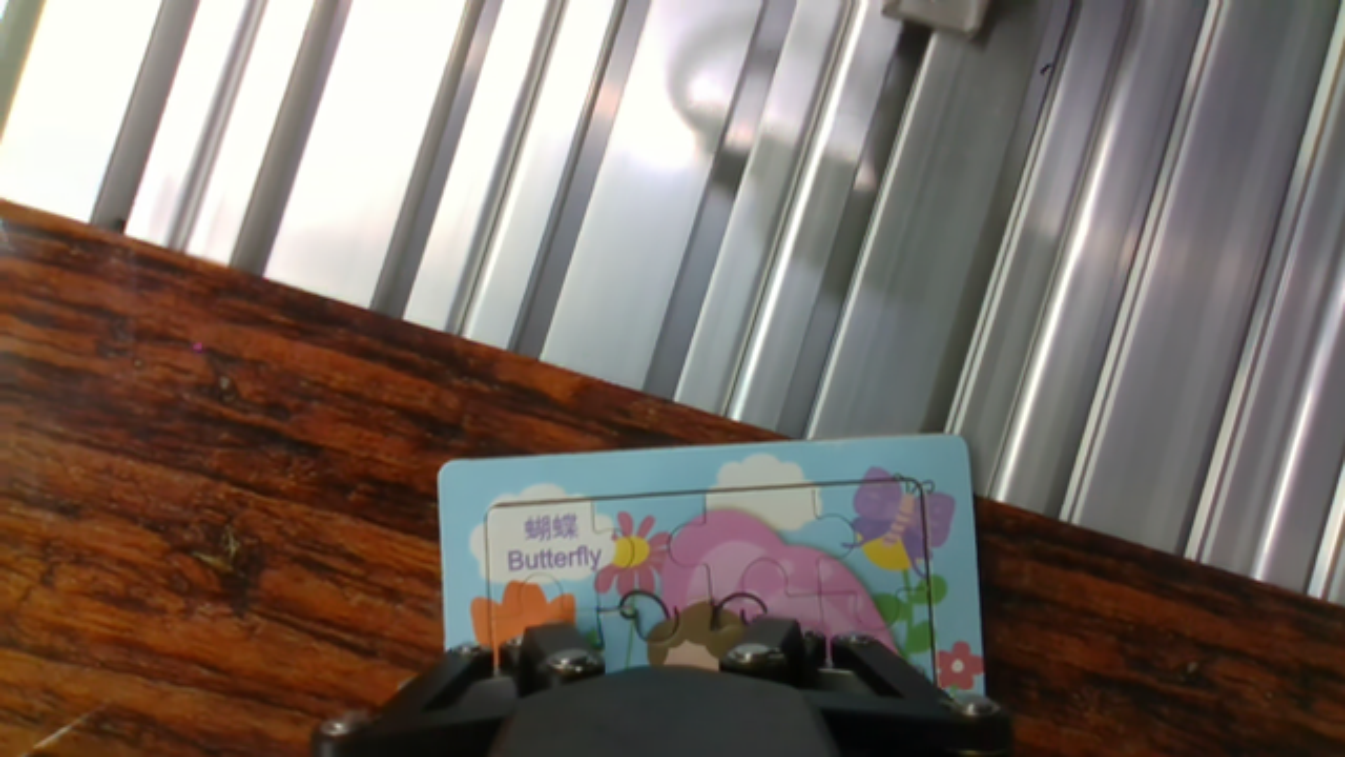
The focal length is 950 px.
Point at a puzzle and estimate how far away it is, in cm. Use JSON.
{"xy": [652, 545], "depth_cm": 26.3}
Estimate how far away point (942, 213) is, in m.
0.276
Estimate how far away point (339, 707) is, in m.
0.263
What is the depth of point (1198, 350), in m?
0.278
